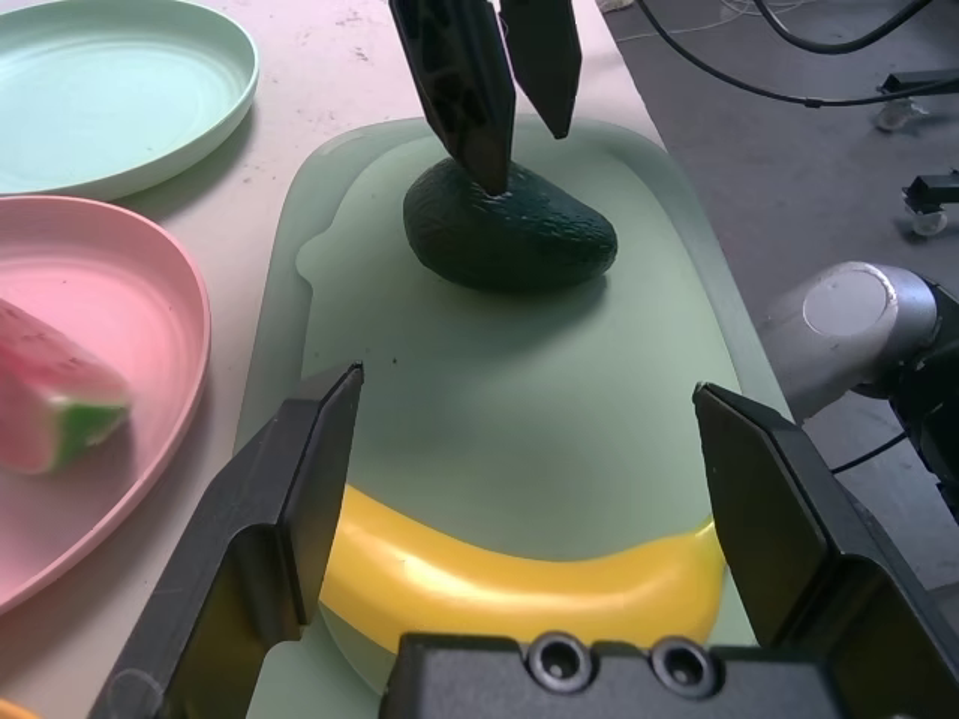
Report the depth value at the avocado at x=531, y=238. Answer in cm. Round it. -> It's roughly 24 centimeters from the lens.
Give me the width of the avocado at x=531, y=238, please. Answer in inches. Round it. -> The avocado at x=531, y=238: about 2 inches.
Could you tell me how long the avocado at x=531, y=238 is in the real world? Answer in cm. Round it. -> It measures roughly 9 centimeters.
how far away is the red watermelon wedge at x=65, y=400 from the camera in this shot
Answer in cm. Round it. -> Around 19 centimeters.
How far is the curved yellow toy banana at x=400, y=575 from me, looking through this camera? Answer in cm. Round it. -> Roughly 16 centimeters.
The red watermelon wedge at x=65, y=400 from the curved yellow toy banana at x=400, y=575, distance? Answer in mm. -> Around 125 millimeters.
